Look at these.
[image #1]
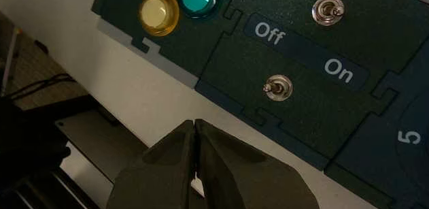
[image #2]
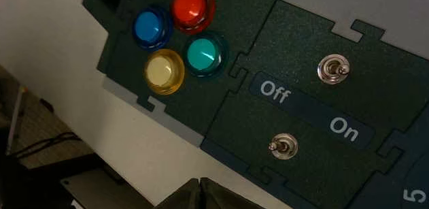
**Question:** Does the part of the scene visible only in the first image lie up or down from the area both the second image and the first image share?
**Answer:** Down.

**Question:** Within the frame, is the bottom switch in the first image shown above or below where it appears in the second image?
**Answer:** Above.

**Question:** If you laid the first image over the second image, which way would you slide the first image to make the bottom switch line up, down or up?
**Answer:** Down.

